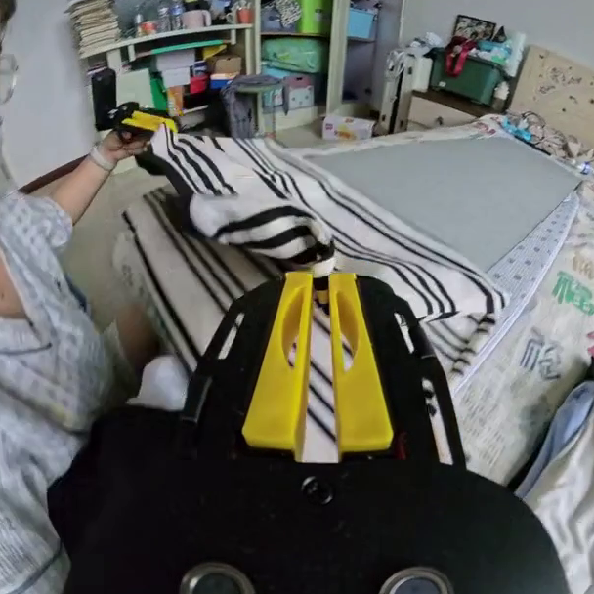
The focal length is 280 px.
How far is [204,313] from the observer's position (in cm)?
36.5

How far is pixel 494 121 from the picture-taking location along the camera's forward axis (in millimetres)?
1362

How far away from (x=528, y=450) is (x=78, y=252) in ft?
6.76

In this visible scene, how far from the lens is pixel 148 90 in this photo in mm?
1641

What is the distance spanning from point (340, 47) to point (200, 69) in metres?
1.36

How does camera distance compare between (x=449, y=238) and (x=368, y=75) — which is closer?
(x=449, y=238)

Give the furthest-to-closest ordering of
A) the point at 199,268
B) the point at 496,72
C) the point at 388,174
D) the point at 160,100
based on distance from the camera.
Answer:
the point at 160,100
the point at 496,72
the point at 388,174
the point at 199,268

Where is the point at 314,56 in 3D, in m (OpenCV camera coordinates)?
(0.121, -2.333, 2.068)

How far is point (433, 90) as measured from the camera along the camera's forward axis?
5.946 ft

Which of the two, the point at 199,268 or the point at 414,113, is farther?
the point at 414,113

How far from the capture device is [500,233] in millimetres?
494

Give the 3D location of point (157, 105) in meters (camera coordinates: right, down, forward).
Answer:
(-1.224, -1.594, 1.847)

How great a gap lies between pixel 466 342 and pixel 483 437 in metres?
0.13

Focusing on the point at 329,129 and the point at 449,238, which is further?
the point at 329,129

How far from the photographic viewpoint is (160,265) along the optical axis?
16.96 inches

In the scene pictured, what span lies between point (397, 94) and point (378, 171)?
2.07 meters

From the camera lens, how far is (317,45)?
2.00m

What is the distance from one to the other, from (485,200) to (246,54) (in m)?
2.43

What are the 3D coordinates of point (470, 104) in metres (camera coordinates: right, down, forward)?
(1.382, -1.549, 1.612)

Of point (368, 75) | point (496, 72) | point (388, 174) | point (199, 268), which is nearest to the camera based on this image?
point (199, 268)

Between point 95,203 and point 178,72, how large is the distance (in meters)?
1.38

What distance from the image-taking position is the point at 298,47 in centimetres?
196.5

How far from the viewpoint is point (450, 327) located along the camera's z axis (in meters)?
0.34
